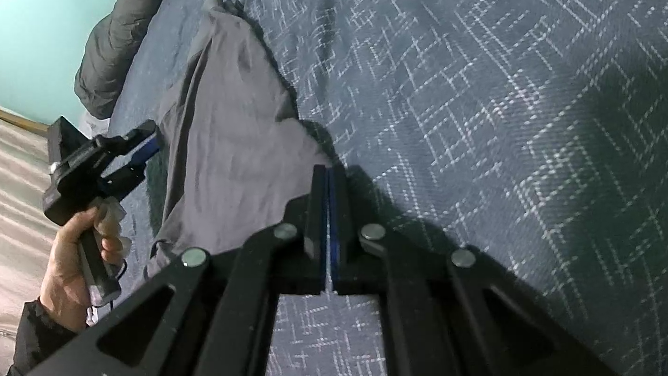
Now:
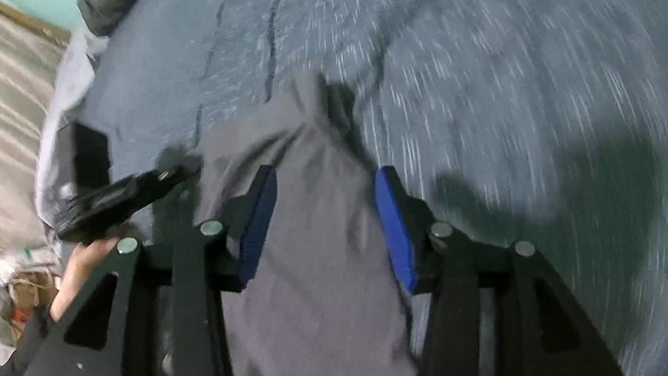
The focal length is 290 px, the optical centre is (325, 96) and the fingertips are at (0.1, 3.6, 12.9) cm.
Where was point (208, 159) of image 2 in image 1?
[161, 117]
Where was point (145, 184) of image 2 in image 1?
[111, 141]
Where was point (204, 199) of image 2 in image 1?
[169, 160]
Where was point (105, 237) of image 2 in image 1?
[88, 207]
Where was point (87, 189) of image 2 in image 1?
[66, 156]
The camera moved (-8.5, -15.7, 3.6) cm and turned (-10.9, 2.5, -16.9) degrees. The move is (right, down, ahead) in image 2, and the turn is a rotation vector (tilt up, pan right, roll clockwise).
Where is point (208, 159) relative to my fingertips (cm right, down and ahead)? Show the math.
Same point in image 1: (161, 117)
Lens distortion: significant, but it mostly cancels in the depth
Without the rotation = (161, 117) rotated by (10.9, -2.5, 16.9) degrees = (150, 9)
Parallax in y = 9 - 159 = -150 px
Pixels from centre = 9 - 96 = -87 px
Depth = (focal length * move down - pixels from centre * move ahead) / parallax = (290 * (-15.7) - (-87) * 3.6) / (-150) = (-4553 - (-313.2)) / (-150) = -4239.8 / (-150) = 28.3 cm
Right of the camera ~ -12.3 cm
Down from the camera ~ 6.7 cm
Offset = (right, down, depth) - fingertips = (-12.3, 6.7, 28.3) - (0.1, 3.6, 12.9) = (-12.4, 3.1, 15.4) cm
Between the fingers? no
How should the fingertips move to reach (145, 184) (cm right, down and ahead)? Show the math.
Same point in image 1: (111, 141)
Lens distortion: too large to triangulate
Estimated depth ~ 22.4 cm
Right of the camera ~ -16.9 cm
Down from the camera ~ 8.3 cm
Offset = (right, down, depth) - fingertips = (-16.9, 8.3, 22.4) - (0.1, 3.6, 12.9) = (-17.0, 4.7, 9.5) cm
Between the fingers? no
